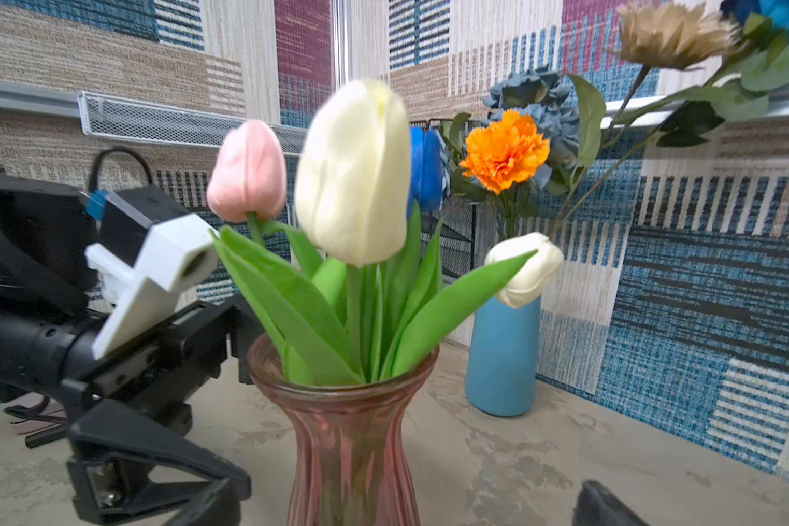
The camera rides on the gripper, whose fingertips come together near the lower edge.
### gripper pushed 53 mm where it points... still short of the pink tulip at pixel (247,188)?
yes

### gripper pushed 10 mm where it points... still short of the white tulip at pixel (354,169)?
yes

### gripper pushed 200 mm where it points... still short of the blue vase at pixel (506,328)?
yes

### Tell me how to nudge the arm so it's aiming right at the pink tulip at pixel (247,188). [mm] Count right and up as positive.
[-71, +60]

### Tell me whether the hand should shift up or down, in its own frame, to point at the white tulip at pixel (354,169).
up

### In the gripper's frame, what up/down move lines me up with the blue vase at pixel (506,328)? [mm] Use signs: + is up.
-142

